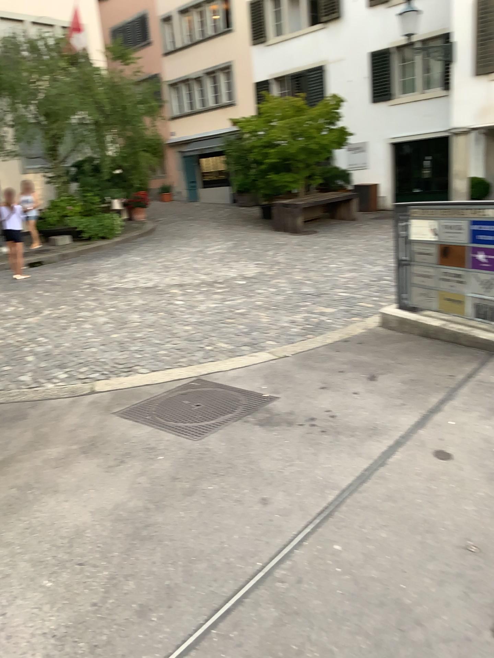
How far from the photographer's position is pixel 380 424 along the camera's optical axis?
10.5 ft

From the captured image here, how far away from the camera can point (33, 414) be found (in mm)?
3834

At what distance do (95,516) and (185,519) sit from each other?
43 centimetres

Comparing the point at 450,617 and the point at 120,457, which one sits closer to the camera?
the point at 450,617

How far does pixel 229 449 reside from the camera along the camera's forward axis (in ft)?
10.0

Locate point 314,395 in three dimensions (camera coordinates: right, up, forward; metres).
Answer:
(0.45, -0.47, 3.78)

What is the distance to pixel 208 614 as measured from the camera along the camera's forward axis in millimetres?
1861

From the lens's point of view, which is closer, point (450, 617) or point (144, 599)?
point (450, 617)

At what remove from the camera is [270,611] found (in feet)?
6.07

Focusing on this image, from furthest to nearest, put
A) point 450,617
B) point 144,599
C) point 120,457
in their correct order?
point 120,457, point 144,599, point 450,617

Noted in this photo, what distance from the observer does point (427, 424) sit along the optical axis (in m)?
3.13

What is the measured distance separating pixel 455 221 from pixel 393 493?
2.78m

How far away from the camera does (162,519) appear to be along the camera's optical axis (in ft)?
7.96

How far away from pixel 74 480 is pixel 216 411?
1.10 m

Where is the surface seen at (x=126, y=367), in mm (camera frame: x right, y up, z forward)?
(-1062, -353, 4770)

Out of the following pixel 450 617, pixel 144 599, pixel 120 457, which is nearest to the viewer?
pixel 450 617

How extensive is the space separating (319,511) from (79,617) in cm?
104

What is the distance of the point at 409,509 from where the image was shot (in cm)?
235

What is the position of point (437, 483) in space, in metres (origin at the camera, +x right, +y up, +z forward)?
(0.87, -0.72, 2.52)

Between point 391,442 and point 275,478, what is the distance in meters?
0.70

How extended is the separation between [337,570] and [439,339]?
3.12 meters

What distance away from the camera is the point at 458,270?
4.49 m
